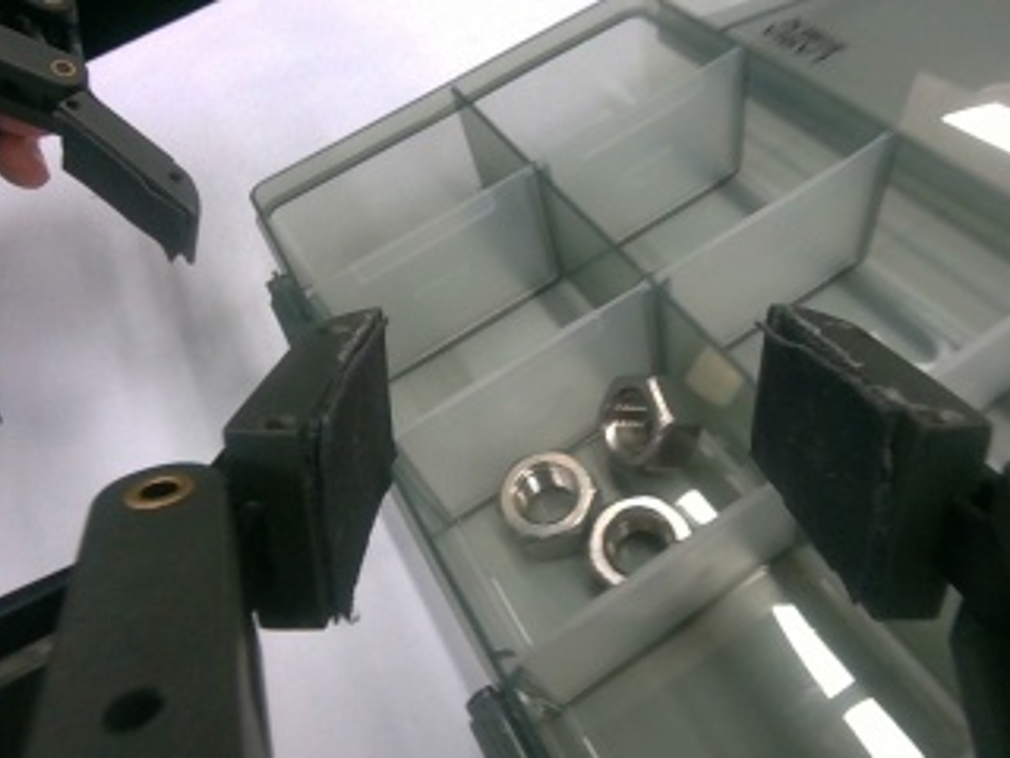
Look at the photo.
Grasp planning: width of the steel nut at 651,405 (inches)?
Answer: 0.9
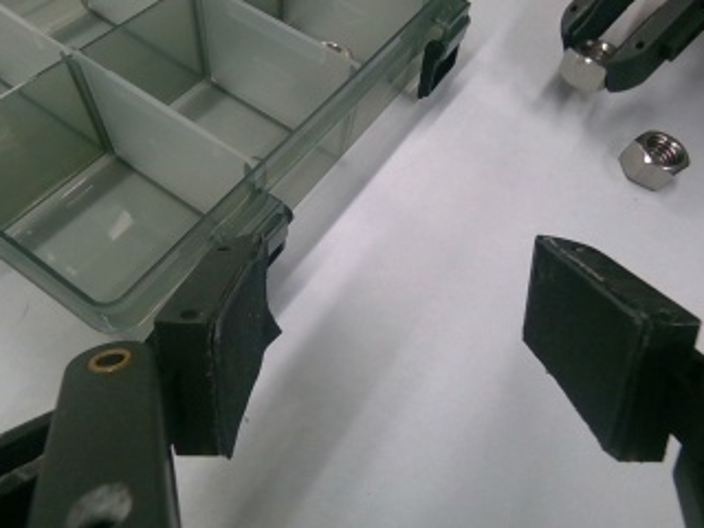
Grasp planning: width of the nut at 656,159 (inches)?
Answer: 0.9
